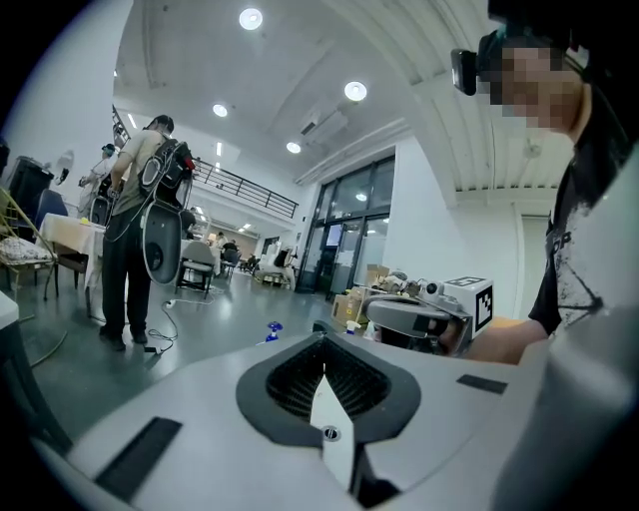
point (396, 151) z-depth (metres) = 3.11
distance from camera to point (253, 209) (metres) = 5.44
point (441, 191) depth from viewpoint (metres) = 1.79
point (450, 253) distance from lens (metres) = 1.96
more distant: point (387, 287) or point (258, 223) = point (258, 223)
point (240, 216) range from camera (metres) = 5.83
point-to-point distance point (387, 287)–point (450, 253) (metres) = 1.20
